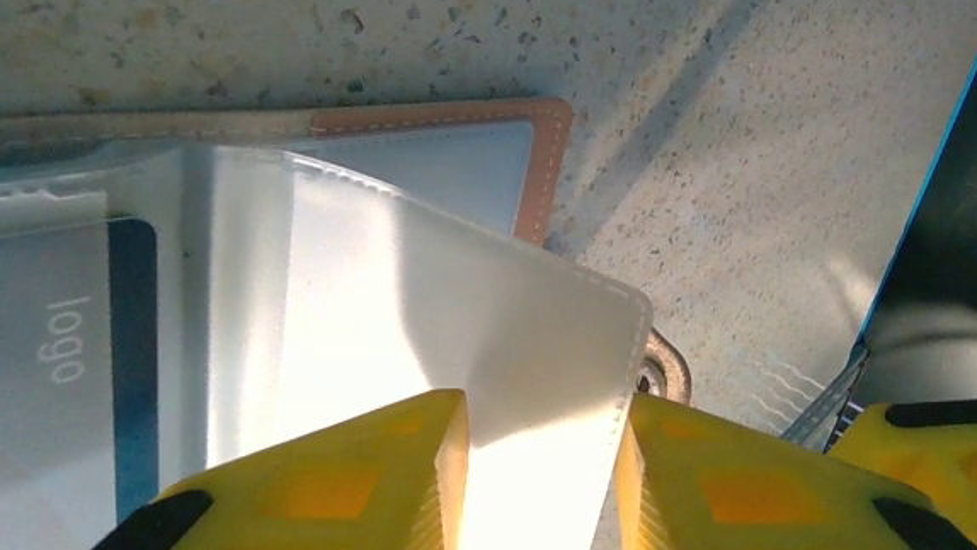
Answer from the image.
Relative to where the hand is now, is the raised sleeve at pixel (412, 320) left or right?
Answer: Left
In the gripper's own coordinates, how far up or down is the raised sleeve at pixel (412, 320) from its approach axis?
Answer: Up by 1.0 cm
fingertips to the raised sleeve at pixel (412, 320), forward component along the tool axis only?
Answer: 1.0 cm
